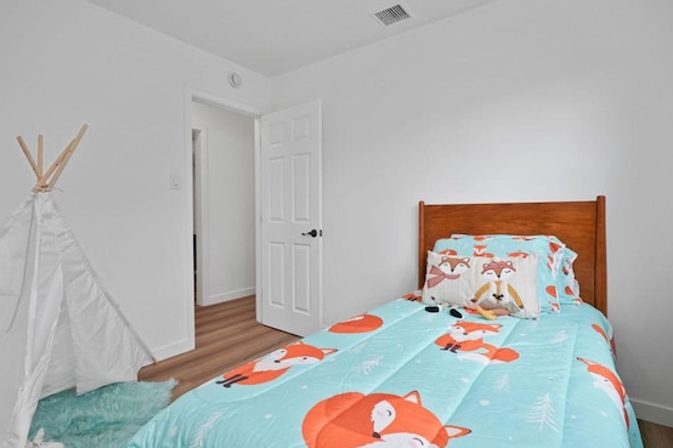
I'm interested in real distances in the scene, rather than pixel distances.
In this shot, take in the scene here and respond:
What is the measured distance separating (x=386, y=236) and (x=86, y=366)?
7.06 feet

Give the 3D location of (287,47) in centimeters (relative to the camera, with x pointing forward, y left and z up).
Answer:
(311, 42, 150)

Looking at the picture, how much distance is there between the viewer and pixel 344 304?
10.6ft

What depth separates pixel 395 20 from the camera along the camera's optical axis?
8.77ft

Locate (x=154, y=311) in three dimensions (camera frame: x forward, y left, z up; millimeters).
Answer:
(2856, 1417, -683)

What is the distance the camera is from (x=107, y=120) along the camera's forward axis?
2565mm

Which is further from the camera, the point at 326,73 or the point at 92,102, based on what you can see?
the point at 326,73

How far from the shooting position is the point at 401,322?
1.76m

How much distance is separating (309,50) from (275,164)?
1069 millimetres

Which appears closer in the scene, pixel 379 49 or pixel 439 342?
pixel 439 342

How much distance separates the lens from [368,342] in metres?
1.49

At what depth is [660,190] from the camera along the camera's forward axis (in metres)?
1.93

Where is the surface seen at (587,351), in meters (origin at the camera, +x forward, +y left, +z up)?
(1.36, -0.93, -0.47)

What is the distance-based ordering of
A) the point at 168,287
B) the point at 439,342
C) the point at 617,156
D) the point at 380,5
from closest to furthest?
the point at 439,342
the point at 617,156
the point at 380,5
the point at 168,287

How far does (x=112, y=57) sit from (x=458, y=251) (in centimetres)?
271

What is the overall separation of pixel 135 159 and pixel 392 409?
2580 mm

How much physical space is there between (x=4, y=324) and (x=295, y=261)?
2.06 metres

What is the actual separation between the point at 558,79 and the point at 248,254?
412 cm

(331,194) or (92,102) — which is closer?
(92,102)

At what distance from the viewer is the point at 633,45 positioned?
199 centimetres

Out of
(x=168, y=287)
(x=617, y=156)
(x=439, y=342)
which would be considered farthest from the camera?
(x=168, y=287)

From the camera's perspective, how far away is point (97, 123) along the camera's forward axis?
2.51m

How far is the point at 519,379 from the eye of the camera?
45.1 inches
